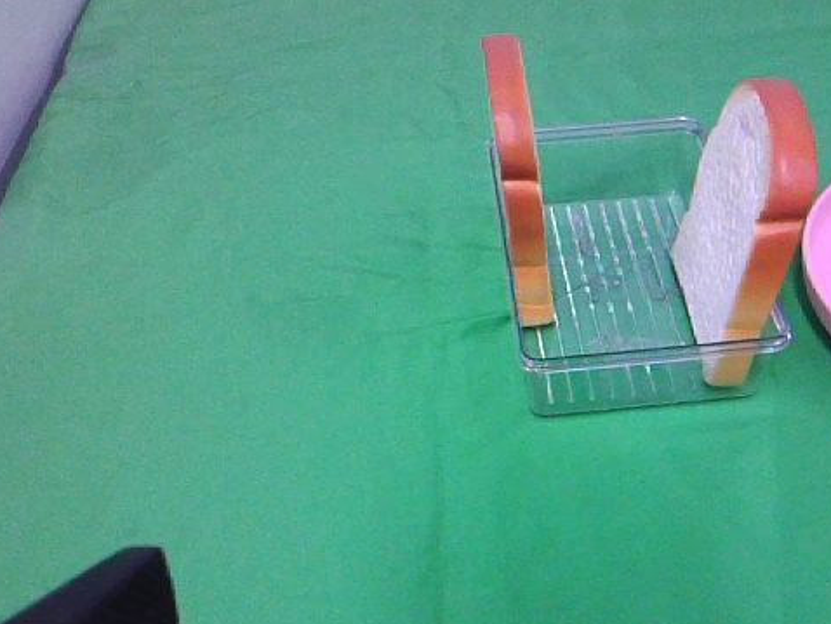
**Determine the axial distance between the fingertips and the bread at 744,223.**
Something like 11.3 inches.

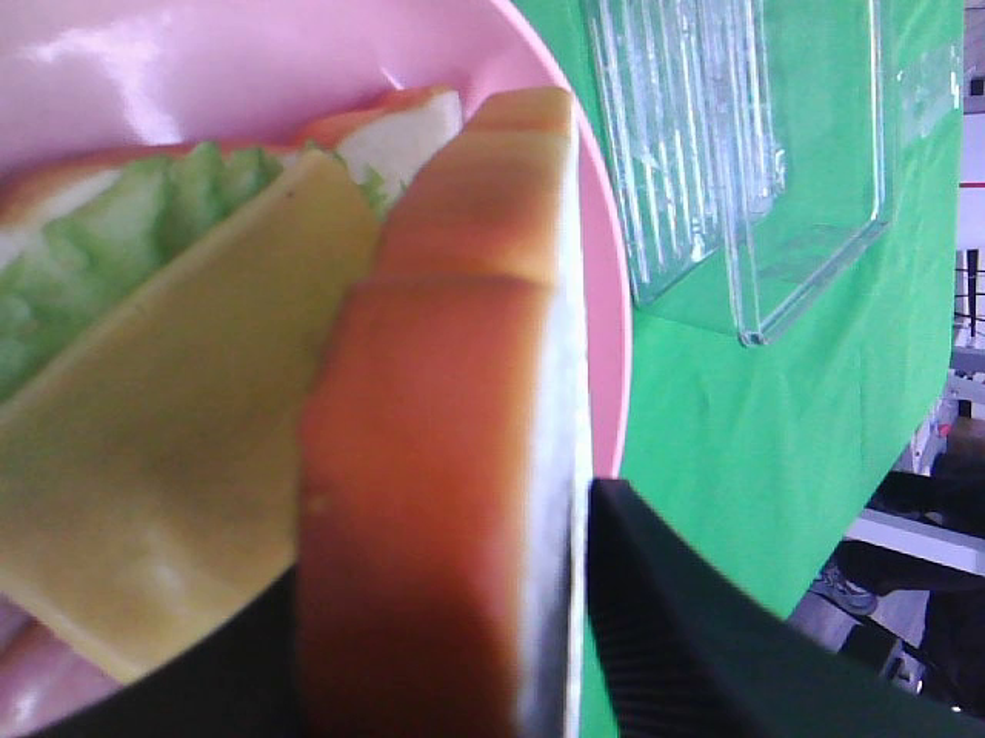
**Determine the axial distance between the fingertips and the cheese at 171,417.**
Something like 0.3 inches.

